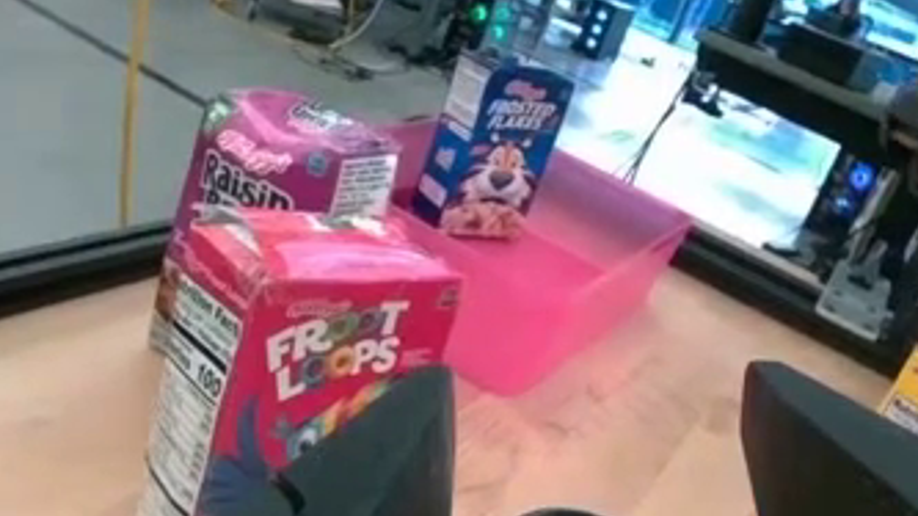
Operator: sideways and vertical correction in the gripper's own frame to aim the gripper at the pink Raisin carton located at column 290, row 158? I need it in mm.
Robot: 93 mm left, 31 mm down.
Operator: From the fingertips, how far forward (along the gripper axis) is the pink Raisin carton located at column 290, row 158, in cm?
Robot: Approximately 22.9 cm.
